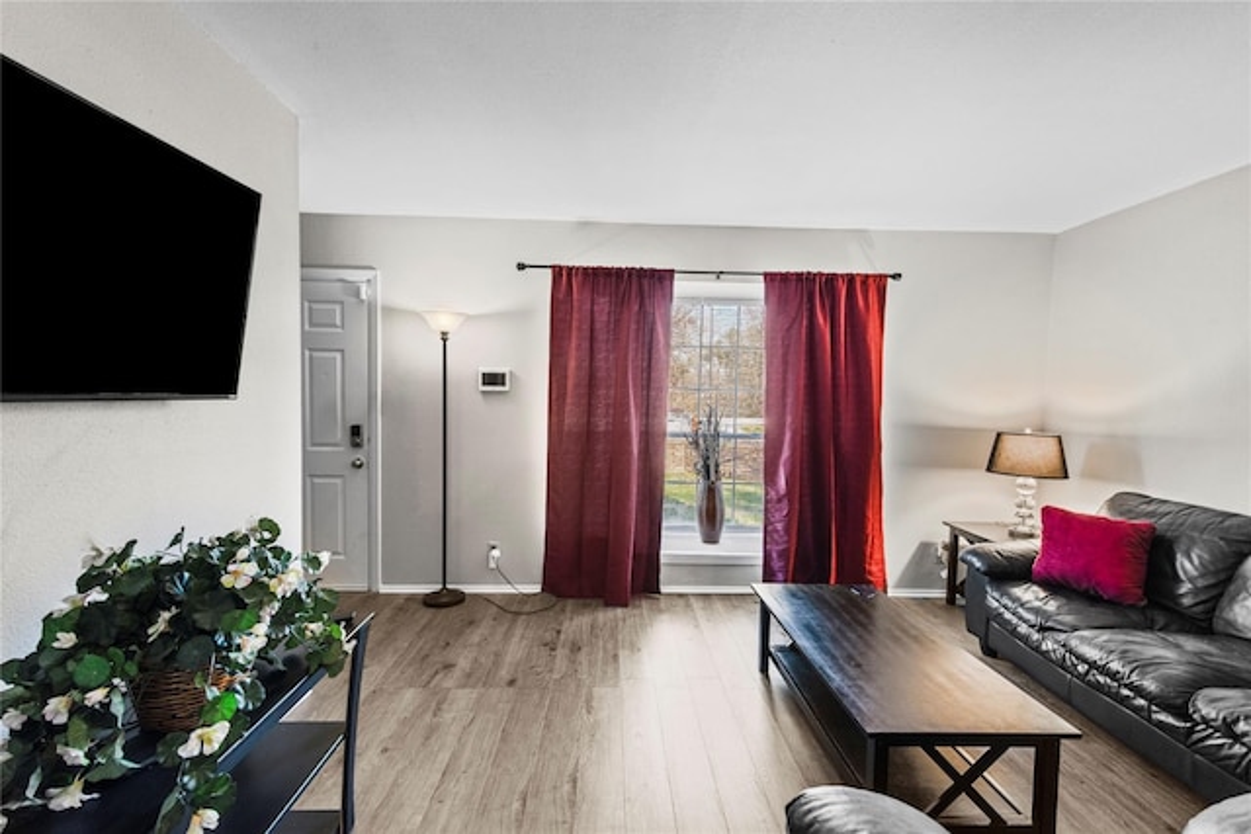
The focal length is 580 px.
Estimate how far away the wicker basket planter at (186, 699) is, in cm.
125.0
